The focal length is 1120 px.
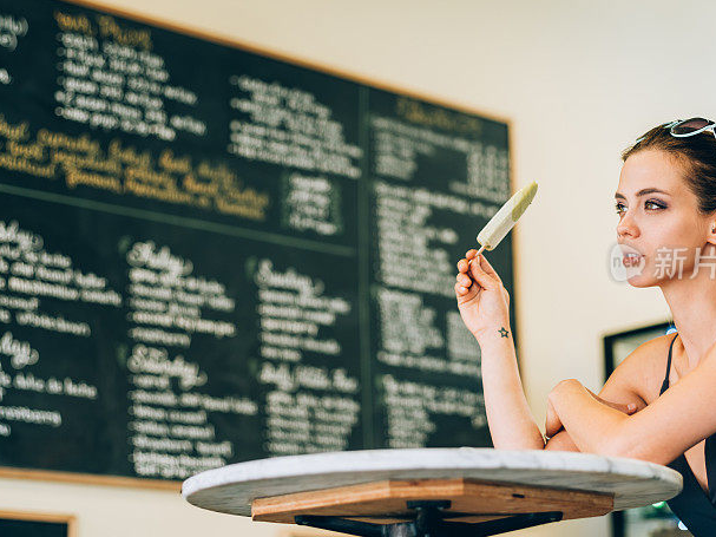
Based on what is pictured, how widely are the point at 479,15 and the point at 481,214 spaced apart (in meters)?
0.75

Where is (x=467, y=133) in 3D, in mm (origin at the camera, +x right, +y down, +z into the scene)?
(380, -466, 3859)

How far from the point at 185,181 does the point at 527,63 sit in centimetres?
150

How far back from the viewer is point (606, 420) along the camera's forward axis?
1.49 meters

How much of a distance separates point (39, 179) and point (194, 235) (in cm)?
45

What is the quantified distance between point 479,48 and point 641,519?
1.72 metres

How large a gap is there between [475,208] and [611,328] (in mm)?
704

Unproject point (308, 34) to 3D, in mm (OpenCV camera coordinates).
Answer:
(-159, -751, 3596)

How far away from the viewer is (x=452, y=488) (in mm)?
1159

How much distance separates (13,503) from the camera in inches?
108

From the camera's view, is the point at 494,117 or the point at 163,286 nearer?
the point at 163,286

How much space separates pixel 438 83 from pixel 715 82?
1408 mm

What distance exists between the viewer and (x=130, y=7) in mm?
3263

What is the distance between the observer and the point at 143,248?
308cm

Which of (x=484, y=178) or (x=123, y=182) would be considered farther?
(x=484, y=178)

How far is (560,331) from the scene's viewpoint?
3.87m

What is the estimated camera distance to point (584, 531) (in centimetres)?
379

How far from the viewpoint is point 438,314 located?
361cm

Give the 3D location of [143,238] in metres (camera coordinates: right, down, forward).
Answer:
(-0.59, -0.08, 3.09)

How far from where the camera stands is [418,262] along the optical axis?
142 inches
